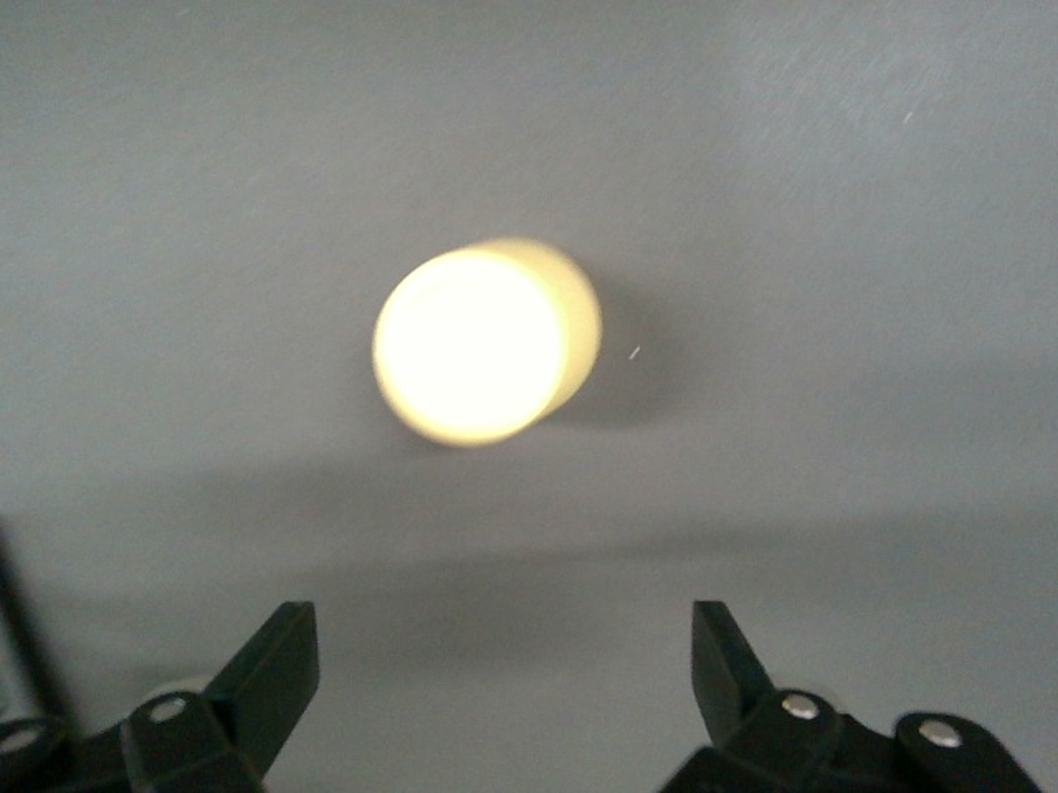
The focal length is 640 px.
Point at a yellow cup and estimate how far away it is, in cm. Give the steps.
Position in the image: (490, 331)
Edges: (444, 255), (529, 425)
Apparent span = √((529 − 444)² + (425 − 255)²) = 190 px
Actual span ≈ 5.6 cm
Distance = focal length × actual span ÷ apparent span = 640 × 5.6 ÷ 190 = 18.9 cm
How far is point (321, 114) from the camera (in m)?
0.261
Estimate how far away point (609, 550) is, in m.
0.283
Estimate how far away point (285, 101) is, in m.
0.261
